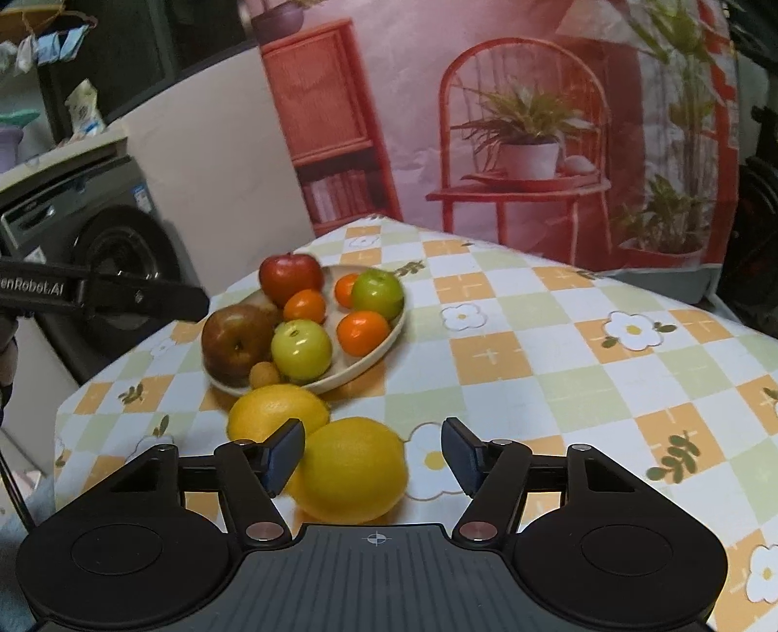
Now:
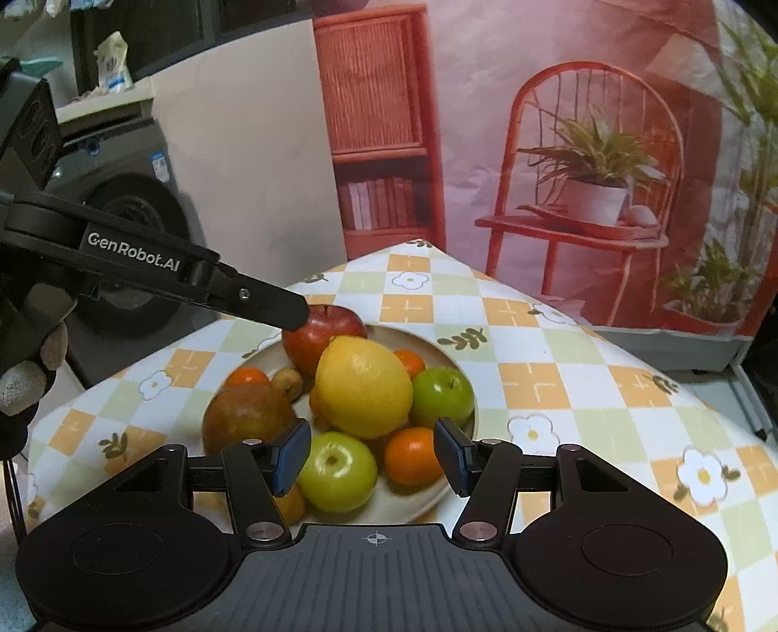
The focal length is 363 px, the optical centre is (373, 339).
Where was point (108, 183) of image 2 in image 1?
[97, 217]
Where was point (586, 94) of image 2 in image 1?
[502, 67]
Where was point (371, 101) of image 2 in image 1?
[317, 109]
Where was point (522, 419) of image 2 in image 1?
[454, 308]
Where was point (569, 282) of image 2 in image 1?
[523, 237]
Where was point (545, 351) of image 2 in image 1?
[475, 265]
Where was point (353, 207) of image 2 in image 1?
[317, 203]
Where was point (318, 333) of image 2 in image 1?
[284, 270]
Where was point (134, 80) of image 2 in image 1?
[107, 123]
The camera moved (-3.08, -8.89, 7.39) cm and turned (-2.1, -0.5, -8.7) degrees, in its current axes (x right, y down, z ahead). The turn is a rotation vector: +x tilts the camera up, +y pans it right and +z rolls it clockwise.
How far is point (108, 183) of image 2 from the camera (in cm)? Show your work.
Same point in image 1: (97, 217)
Lens distortion: too large to triangulate
Depth: about 70.9 cm
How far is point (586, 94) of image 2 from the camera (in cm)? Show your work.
Same point in image 1: (502, 67)
Lens distortion: too large to triangulate
Depth: about 46.2 cm
